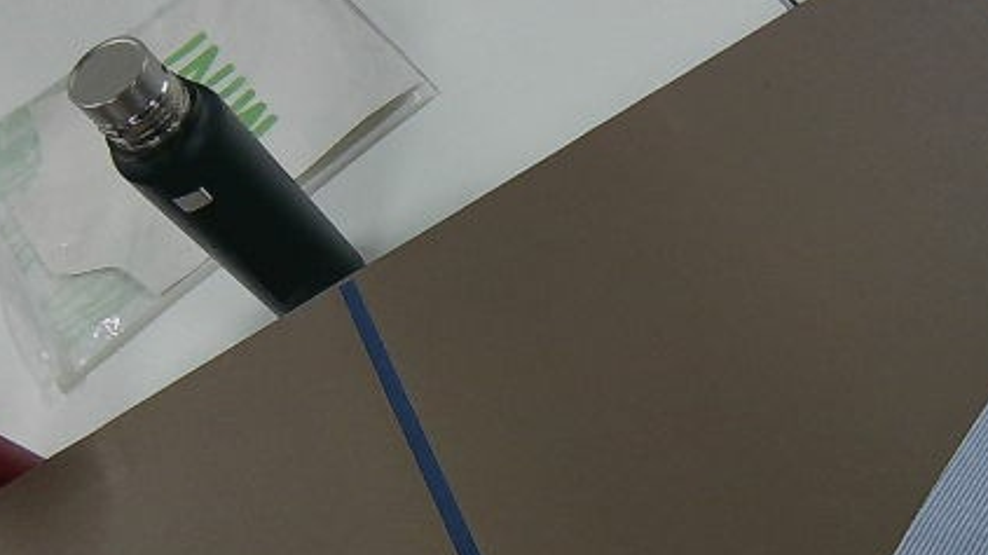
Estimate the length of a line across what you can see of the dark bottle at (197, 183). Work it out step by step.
Physical span ≈ 7.0 cm
Edge pixels: (164, 214), (251, 135)
Span in pixels = √((251 − 164)² + (214 − 135)²) = 118 px
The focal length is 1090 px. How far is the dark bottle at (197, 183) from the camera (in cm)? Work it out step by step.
Depth = focal length × physical span / span in pixels = 1090 × 7.0 / 118 = 64.7 cm
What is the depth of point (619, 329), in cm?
57.5
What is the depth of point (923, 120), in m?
0.584
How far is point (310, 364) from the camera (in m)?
0.616
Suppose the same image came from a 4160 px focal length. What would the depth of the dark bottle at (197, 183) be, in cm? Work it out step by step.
Depth = focal length × physical span / span in pixels = 4160 × 7.0 / 118 = 246.8 cm
